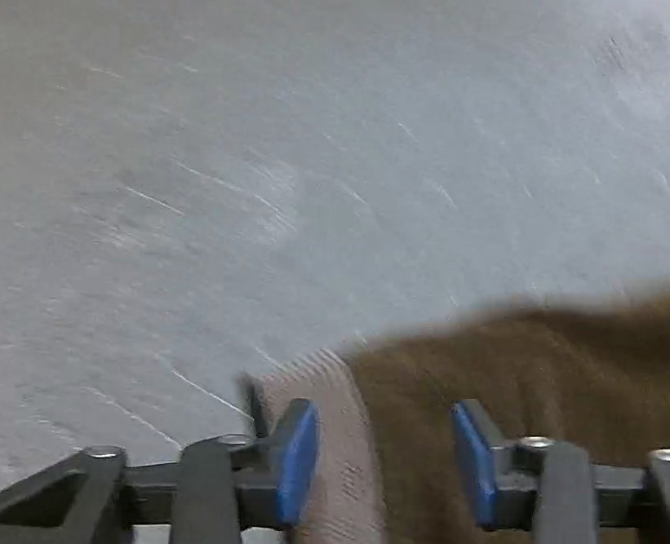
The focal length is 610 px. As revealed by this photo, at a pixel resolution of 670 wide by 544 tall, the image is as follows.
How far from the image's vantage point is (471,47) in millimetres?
488

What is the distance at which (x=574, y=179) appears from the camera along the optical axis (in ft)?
1.296

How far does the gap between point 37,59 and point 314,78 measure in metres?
0.281

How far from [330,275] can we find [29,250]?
0.685 ft

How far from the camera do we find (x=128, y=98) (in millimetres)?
463

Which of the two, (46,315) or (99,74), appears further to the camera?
(99,74)

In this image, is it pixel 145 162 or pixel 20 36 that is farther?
pixel 20 36

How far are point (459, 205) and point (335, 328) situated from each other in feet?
0.390

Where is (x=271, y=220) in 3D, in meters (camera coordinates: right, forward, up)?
(-0.040, 0.381, 0.032)

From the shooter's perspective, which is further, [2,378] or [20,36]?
[20,36]

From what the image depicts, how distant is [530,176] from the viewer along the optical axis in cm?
39.7

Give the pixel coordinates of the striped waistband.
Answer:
(346, 457)

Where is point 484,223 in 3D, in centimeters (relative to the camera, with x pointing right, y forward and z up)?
(9.4, 37.4, 3.1)

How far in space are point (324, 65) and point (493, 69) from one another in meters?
0.139

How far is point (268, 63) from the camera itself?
48.1 cm

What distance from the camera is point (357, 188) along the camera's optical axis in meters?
0.395

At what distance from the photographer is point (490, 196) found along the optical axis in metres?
0.388

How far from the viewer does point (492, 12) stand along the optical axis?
1.714ft

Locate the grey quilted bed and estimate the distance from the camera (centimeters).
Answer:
[326,130], 42.8 centimeters
